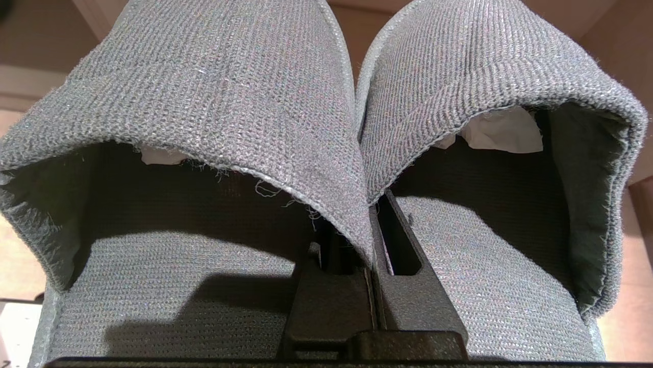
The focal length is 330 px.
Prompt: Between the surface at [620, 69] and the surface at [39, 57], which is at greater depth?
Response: The surface at [620, 69]

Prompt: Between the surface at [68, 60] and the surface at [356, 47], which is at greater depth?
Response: The surface at [356, 47]

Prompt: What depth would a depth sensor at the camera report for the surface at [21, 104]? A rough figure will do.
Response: About 0.75 m

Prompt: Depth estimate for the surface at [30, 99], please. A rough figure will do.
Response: About 0.73 m

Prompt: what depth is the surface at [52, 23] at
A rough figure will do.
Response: About 0.80 m

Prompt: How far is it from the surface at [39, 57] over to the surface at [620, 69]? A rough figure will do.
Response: About 1.46 m

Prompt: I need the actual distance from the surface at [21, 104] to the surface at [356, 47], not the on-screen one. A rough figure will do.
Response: About 0.83 m

